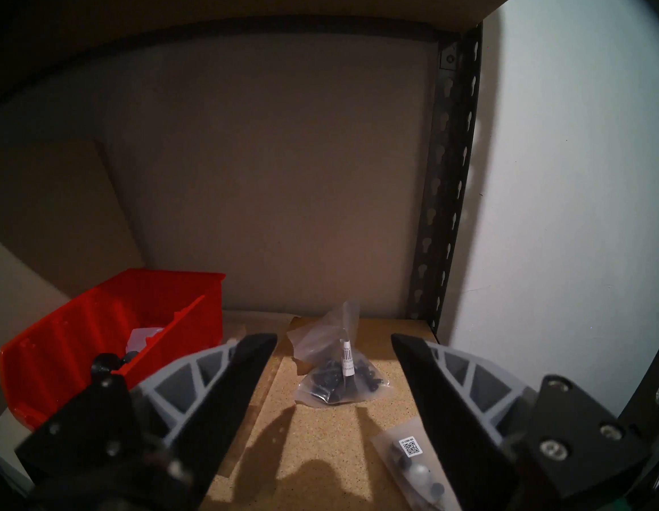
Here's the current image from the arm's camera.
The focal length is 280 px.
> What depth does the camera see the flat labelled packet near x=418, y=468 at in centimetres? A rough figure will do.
~19 centimeters
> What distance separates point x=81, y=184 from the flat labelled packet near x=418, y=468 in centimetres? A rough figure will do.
~43 centimeters
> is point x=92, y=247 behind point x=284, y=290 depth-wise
no
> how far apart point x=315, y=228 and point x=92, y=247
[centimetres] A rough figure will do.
~26 centimeters
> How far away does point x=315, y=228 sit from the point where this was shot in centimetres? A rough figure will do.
~37 centimeters
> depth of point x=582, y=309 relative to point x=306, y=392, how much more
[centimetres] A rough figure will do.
~15 centimeters
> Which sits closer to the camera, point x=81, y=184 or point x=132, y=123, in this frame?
point x=81, y=184
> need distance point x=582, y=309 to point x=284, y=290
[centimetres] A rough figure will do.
~50 centimeters
